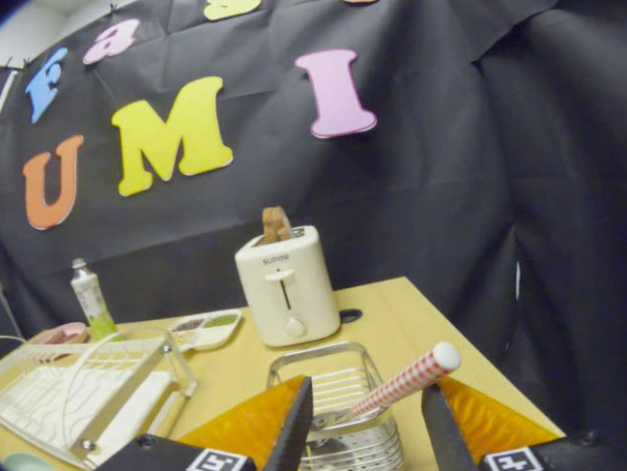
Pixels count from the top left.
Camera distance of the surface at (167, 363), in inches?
16.6 inches
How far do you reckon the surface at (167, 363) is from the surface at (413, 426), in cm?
39.1 centimetres
